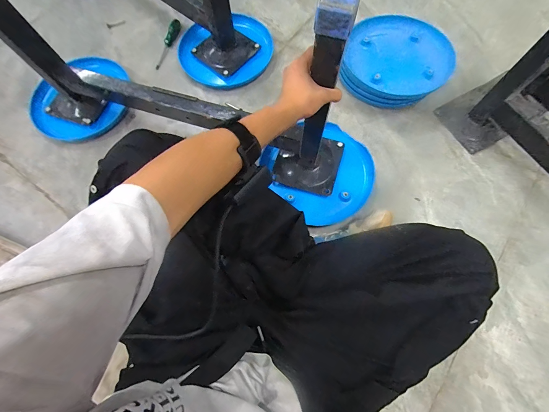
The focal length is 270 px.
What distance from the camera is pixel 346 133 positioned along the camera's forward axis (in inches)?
28.60

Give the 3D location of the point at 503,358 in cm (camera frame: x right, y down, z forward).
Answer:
(47.9, 32.0, 56.2)

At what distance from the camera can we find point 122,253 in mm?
193

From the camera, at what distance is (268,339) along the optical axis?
15.69 inches

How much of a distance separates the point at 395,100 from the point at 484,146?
270 millimetres

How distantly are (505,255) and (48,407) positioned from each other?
0.83 metres

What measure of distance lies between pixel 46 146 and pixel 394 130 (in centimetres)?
99.5

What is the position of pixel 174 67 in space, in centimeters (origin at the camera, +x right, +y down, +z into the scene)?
(-31.6, -43.5, 83.8)

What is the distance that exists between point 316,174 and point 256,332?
0.42 metres

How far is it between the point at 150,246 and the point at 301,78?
317 mm

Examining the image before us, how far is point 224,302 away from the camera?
0.40m

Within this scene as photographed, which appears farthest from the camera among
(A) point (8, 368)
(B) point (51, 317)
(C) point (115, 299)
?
(C) point (115, 299)

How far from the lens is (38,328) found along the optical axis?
15.1 cm

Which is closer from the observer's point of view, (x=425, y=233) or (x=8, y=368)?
(x=8, y=368)

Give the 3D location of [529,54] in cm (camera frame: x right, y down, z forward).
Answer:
(51.1, -30.4, 54.5)

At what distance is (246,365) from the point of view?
39.2 cm

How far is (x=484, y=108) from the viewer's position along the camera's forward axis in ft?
2.18

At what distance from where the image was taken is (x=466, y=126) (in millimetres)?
743

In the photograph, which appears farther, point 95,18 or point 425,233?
point 95,18

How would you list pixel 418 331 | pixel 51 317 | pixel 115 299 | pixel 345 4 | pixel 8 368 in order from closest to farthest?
pixel 8 368 < pixel 51 317 < pixel 115 299 < pixel 345 4 < pixel 418 331

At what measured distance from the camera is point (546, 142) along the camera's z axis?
60.6 cm

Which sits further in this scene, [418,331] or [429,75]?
[429,75]

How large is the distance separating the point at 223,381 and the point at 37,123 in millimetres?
883
